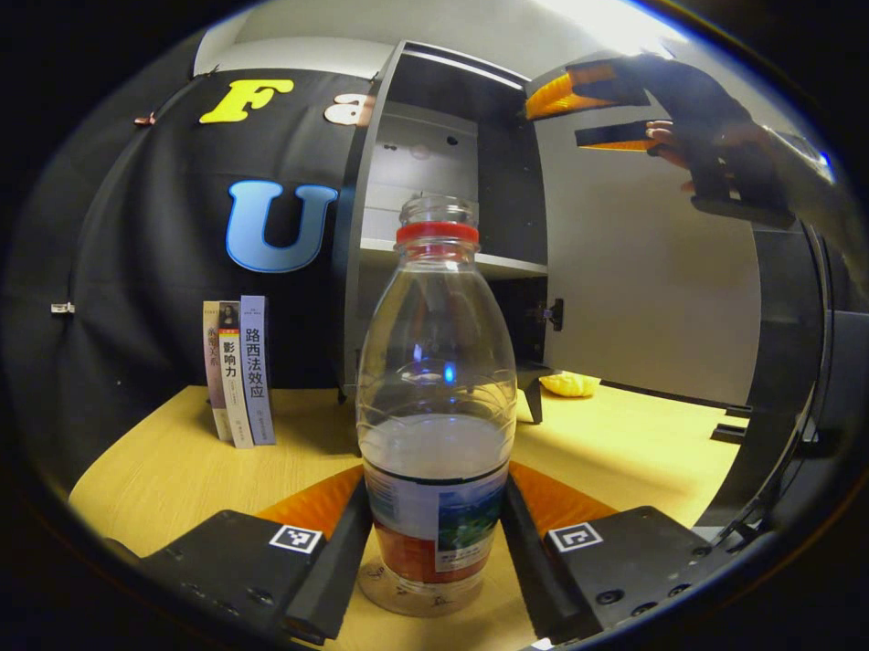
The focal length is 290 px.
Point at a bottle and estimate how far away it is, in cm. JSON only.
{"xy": [436, 405], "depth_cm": 9.1}
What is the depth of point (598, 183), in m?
0.367
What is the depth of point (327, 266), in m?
0.732
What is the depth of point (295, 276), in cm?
69.4
